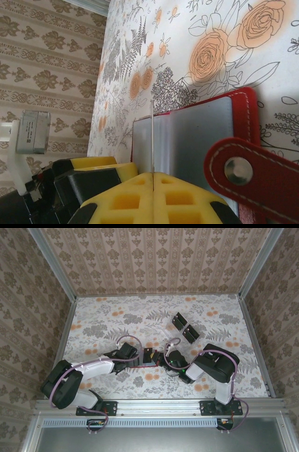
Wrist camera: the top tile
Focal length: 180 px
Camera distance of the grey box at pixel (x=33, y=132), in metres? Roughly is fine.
~0.17 metres
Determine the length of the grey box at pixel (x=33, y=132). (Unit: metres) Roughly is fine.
~0.04 metres
